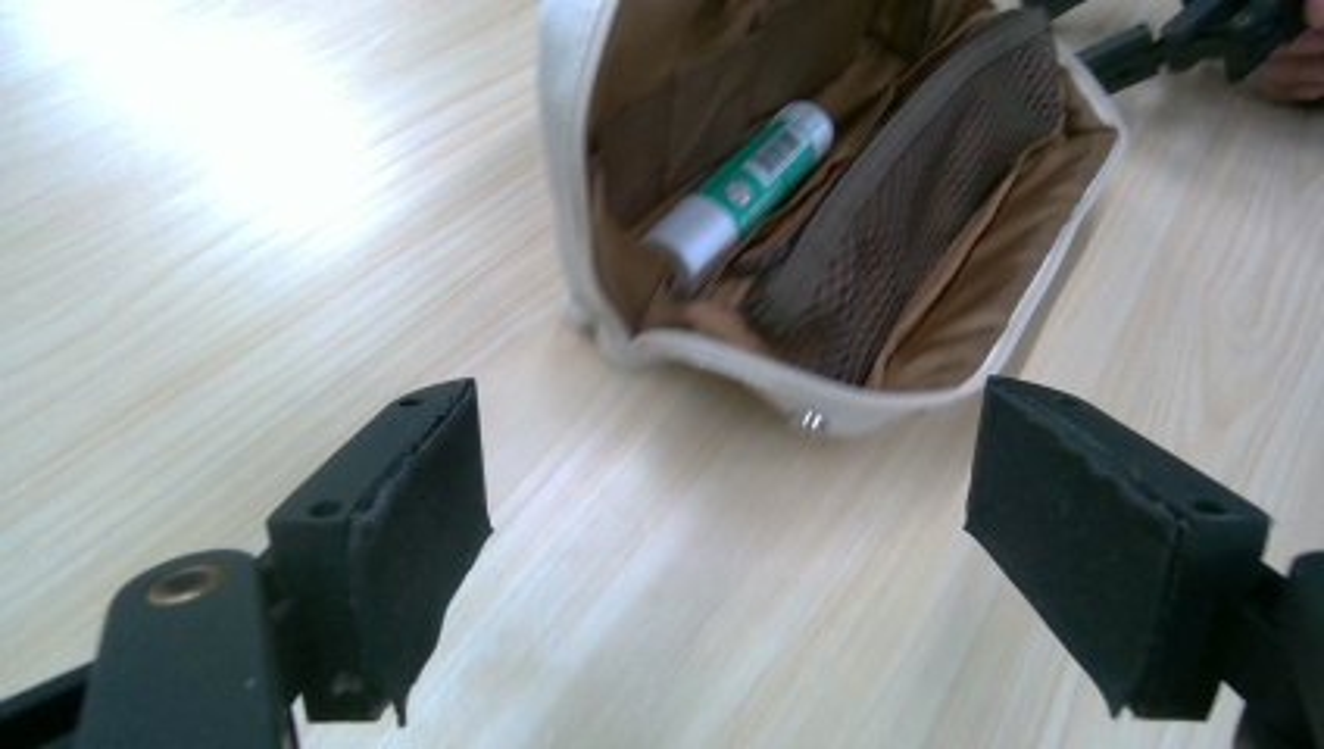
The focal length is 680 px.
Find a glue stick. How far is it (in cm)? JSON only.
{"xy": [713, 216], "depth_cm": 22.4}
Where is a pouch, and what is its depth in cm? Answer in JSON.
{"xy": [863, 313], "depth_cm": 20.0}
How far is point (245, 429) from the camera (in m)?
0.197
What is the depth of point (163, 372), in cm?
20.5
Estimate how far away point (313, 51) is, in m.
0.297
